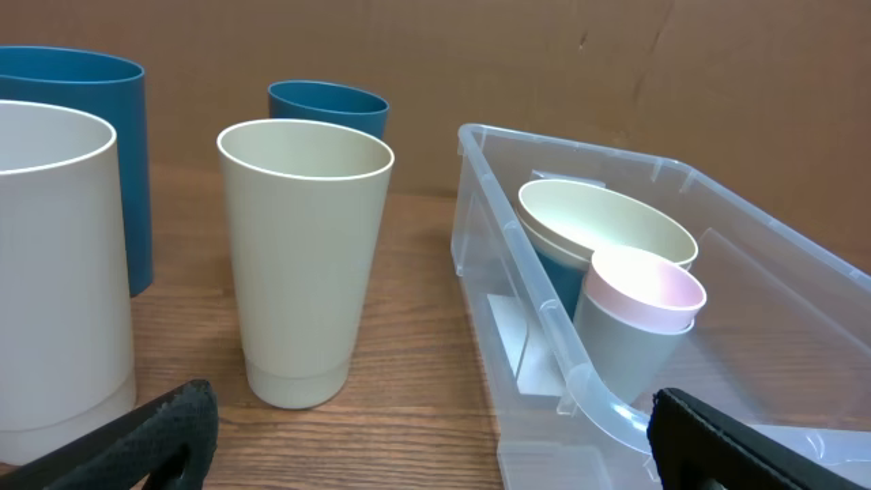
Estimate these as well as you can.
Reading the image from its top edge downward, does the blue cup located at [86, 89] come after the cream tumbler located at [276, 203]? no
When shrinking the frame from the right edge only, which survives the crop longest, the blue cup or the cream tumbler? the blue cup
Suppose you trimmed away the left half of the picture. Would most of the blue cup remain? no
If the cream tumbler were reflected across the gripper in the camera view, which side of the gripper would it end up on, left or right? right
